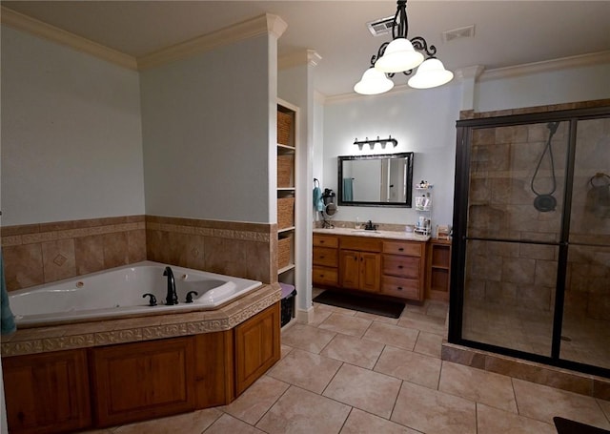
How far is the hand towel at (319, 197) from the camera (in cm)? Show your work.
Edge pixels: (317, 186), (319, 211)
Physical span ≈ 34.7 cm
Span in pixels = √((319 - 317)² + (211 - 186)²) = 25 px
Focal length ≈ 300 px
Distance from the camera = focal length × physical span / span in pixels = 300 × 34.7 / 25 = 416.4 cm
